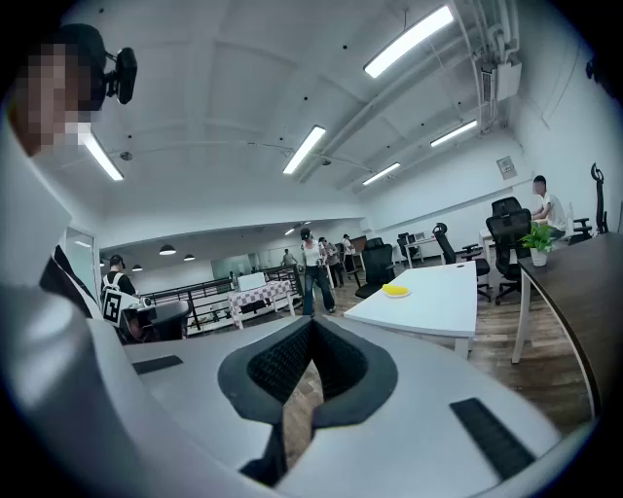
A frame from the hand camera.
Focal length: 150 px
Pixel (259, 192) vs pixel (203, 195): how much deeper into the scene is the first? In this image, pixel (259, 192) is behind pixel (203, 195) by roughly 0.76 m.
Which sits further from the lens, pixel (397, 247) or pixel (369, 154)? Of pixel (369, 154) and pixel (397, 247), the one sitting further away is pixel (397, 247).
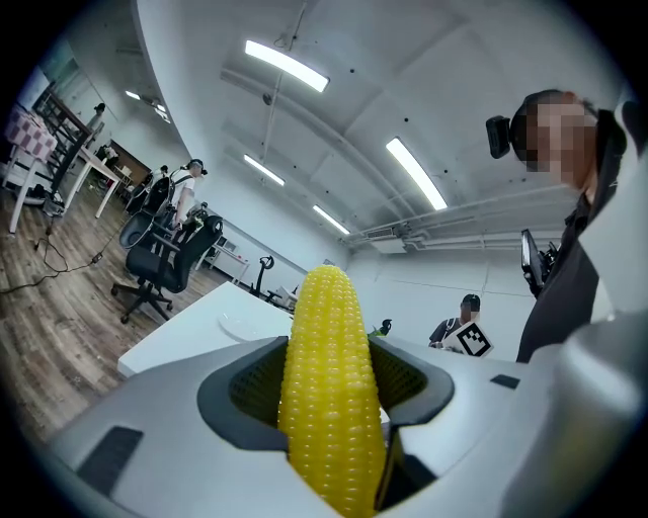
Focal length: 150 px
Pixel (463, 310) vs pixel (207, 301): how much deeper into the scene is the first? In this image, pixel (463, 310) is behind pixel (207, 301) by roughly 0.58 m.
Which sits further from the lens, pixel (365, 218) or pixel (336, 154)? Of pixel (336, 154) and pixel (365, 218), the one sitting further away is pixel (365, 218).
